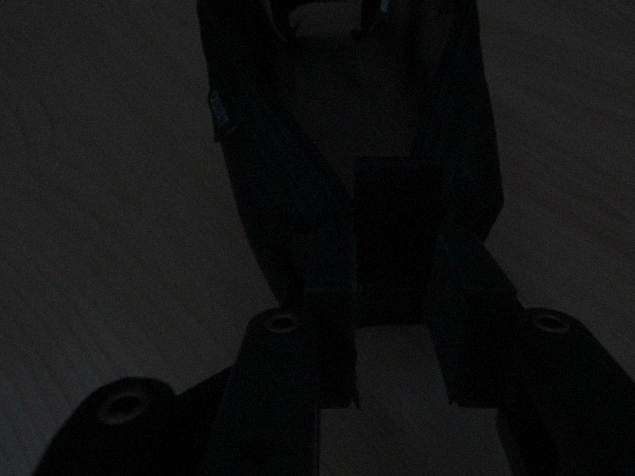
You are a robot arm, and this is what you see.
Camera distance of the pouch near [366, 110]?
From the lens, the pouch near [366, 110] is about 222 millimeters away.
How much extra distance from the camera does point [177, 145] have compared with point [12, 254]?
Along the viewing axis, point [177, 145] lies beyond point [12, 254] by 33 millimeters.
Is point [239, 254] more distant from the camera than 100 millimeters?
Yes.
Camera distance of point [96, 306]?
Relative to the camera, point [96, 306] sits at a depth of 169 millimeters.
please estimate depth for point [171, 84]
Point [171, 84] sits 252 millimeters from the camera.
